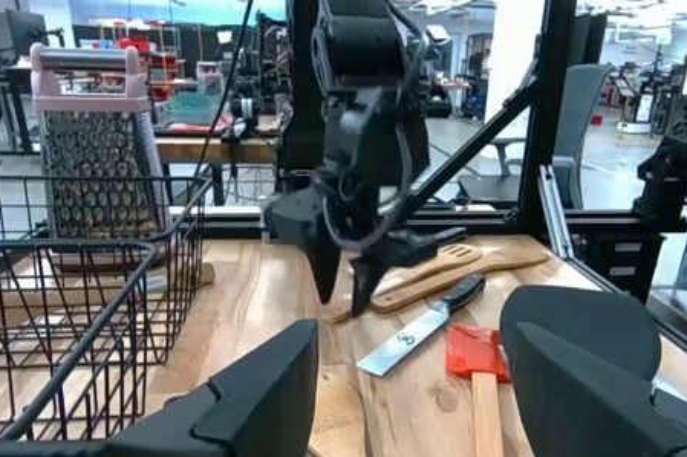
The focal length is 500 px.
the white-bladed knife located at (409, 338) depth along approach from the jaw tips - 12.7 in
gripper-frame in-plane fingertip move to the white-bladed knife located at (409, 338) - 0.9 in right, 6.6 in down
